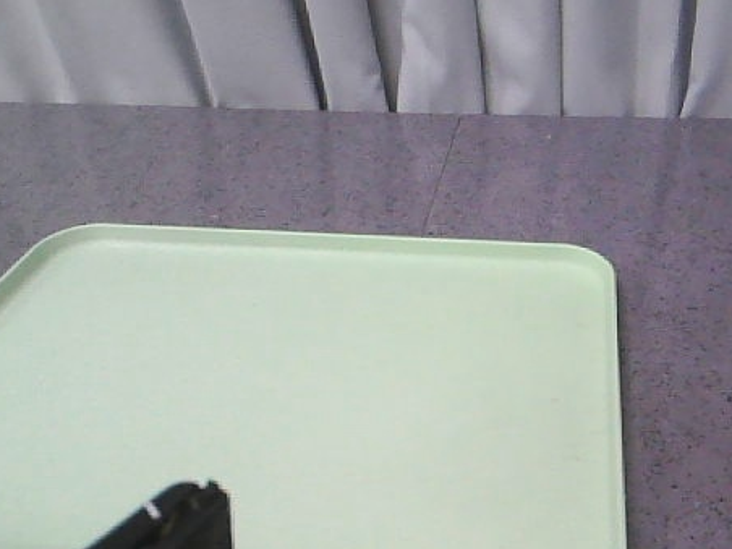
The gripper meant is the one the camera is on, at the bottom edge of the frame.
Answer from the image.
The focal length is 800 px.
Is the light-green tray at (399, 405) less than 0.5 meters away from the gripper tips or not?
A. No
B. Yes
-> B
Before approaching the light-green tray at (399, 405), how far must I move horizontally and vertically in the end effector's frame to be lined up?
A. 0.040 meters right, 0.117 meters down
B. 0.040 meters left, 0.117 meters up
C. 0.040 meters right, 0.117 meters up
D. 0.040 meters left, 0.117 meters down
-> D
